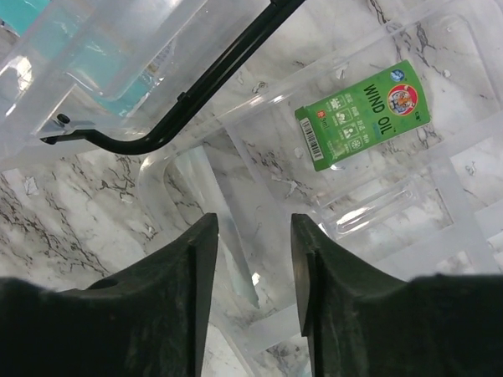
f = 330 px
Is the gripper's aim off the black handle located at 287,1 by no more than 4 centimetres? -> No
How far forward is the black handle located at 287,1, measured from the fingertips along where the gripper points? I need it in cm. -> 3.9
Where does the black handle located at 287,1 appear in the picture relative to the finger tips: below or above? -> Above
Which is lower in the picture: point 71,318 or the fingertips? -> Point 71,318
